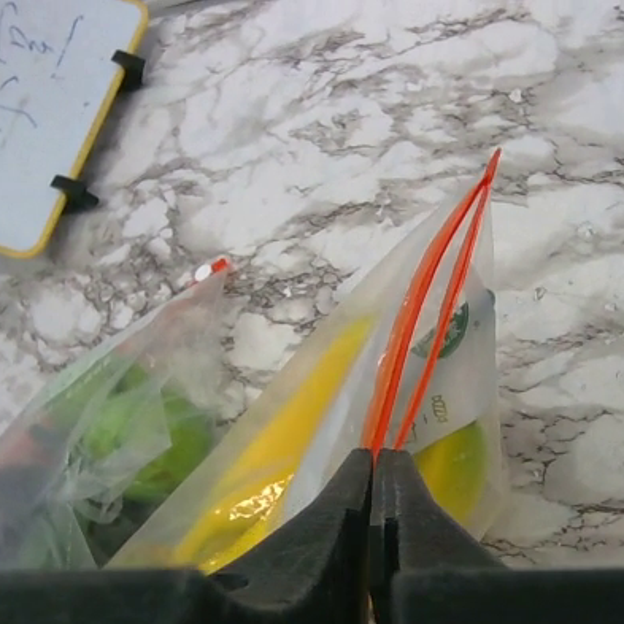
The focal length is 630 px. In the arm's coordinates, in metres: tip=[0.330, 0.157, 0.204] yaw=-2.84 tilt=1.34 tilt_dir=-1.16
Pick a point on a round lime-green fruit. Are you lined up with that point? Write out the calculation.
Round lime-green fruit: pixel (453, 462)
Spot straight below the gripper: (562, 565)
Offset right in the picture ≈ -0.011 m
Offset up in the picture ≈ 0.023 m
Picture right, in the arm's axes = (cos(yaw), sin(yaw)) = (cos(-2.84), sin(-2.84)) = (-0.955, -0.297)
Picture up, in the arm's axes = (-sin(yaw), cos(yaw)) = (0.297, -0.955)
Move = offset right × picture right + offset up × picture up = -0.011 × (-0.955, -0.297) + 0.023 × (0.297, -0.955) = (0.017, -0.019) m
Goal = tip + move = (0.330, 0.157) + (0.017, -0.019) = (0.347, 0.138) m
Length of the move = √(0.017² + (-0.019)²) = 0.025 m
Lined up (within 0.02 m)? 0.025 ≥ 0.02, so no
